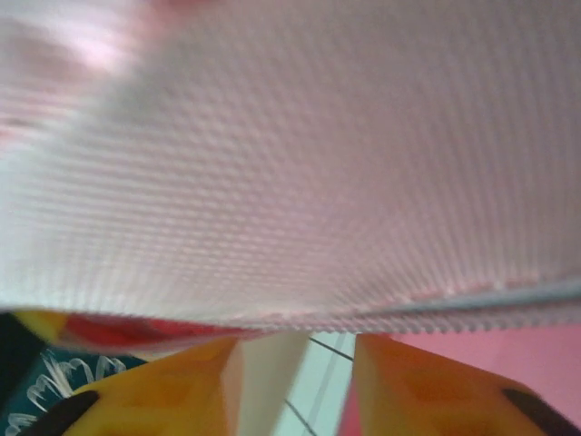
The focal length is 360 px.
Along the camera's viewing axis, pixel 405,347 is 81 millimeters out.
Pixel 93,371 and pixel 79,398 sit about 583 millimeters from each other.
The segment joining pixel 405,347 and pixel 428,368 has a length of 10 millimeters.
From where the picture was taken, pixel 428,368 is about 71 millimeters away.
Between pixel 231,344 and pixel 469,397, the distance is 51 millimeters.
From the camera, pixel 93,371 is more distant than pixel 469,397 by 480 millimeters.
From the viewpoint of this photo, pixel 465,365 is 71 millimeters away.
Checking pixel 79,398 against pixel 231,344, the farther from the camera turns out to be pixel 231,344.
